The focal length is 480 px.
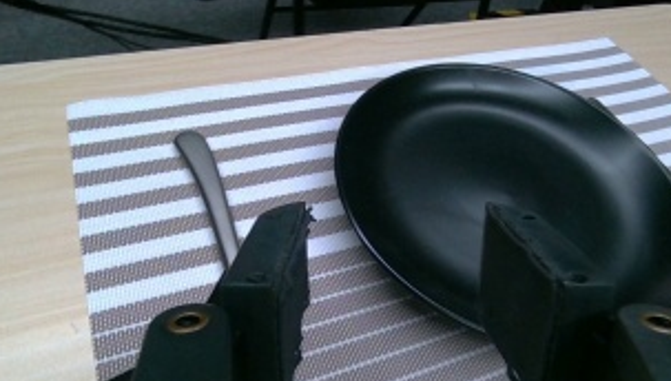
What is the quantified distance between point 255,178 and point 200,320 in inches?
8.71

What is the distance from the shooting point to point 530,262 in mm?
80

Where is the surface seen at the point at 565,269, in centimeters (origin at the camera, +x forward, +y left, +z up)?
(7.5, -3.7, -1.3)

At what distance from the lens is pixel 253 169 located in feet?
0.960

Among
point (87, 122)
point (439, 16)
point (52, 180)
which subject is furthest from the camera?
point (439, 16)

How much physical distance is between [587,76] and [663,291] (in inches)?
8.64

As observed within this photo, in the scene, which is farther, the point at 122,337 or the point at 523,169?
the point at 523,169

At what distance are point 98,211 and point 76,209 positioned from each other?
0.038 ft

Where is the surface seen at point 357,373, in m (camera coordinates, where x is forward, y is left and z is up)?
(0.218, -0.010, -0.085)

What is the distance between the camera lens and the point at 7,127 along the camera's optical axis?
0.294 metres

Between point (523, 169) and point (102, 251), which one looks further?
point (523, 169)

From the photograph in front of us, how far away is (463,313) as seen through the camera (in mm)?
219

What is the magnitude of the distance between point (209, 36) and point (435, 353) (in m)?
1.351

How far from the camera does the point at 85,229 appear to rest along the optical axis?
25.5cm

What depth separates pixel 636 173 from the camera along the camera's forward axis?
29.5 centimetres

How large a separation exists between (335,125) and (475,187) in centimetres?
10.1

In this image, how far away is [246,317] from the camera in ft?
0.246

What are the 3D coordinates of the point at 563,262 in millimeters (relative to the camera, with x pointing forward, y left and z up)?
(77, -38, -12)

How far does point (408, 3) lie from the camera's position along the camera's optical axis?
38.40 inches

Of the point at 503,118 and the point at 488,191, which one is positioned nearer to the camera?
the point at 488,191

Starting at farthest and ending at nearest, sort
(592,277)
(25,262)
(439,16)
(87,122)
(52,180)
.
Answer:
1. (439,16)
2. (87,122)
3. (52,180)
4. (25,262)
5. (592,277)

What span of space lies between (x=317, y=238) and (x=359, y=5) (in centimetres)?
78.4

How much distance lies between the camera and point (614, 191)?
0.965ft
